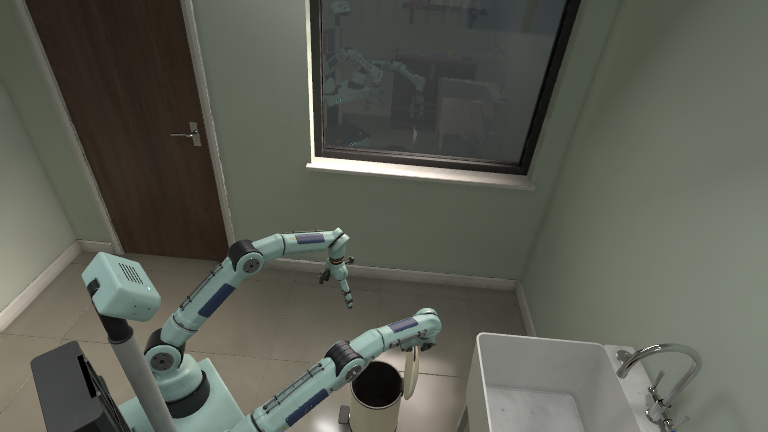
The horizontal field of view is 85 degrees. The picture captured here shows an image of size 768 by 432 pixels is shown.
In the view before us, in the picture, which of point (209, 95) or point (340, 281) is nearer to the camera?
point (340, 281)

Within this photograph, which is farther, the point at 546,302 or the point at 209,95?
the point at 546,302

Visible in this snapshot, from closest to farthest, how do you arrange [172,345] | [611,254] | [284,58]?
[172,345] → [611,254] → [284,58]

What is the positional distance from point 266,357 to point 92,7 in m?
2.019

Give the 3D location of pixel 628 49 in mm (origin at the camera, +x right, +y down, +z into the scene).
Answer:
(1057, -720, 1805)

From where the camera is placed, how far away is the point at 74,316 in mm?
2546

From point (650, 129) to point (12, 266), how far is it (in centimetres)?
339.3

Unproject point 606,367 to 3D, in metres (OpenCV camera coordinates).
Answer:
(0.817, 0.557, 1.534)

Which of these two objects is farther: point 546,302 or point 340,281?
point 546,302

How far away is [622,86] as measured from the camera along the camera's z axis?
182.6 cm

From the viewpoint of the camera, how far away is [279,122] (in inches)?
92.19

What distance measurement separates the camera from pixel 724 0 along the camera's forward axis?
1.284 m

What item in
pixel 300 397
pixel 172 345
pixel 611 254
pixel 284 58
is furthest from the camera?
pixel 284 58

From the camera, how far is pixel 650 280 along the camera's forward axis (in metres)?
1.515

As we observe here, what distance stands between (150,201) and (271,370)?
1367 millimetres

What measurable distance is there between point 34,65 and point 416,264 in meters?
2.480

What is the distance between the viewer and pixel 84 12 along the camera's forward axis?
6.769 ft

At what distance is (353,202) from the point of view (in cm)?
263.0

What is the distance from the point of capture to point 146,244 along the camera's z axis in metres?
2.951

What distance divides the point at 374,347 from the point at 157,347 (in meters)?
0.688

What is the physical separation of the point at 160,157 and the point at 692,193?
8.663ft

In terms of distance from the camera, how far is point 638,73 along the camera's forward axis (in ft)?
5.618

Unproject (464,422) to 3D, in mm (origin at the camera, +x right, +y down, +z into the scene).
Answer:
(359, 920, 1861)
